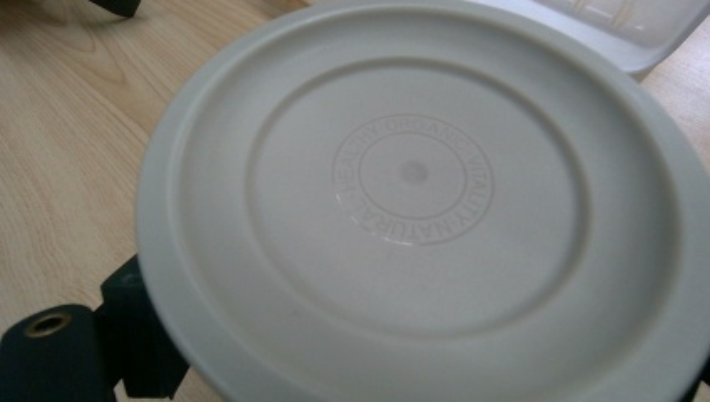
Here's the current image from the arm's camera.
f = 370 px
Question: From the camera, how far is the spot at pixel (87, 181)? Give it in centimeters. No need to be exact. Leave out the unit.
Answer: 16

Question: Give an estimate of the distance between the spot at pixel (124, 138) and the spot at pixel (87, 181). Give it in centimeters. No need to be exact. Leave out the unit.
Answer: 3

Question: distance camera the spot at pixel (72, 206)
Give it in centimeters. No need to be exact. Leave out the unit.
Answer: 16

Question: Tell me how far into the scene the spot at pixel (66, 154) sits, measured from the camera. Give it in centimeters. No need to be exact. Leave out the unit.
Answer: 17

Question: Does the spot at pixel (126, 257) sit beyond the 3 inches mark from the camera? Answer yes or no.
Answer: yes

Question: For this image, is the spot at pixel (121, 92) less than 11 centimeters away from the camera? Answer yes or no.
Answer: no

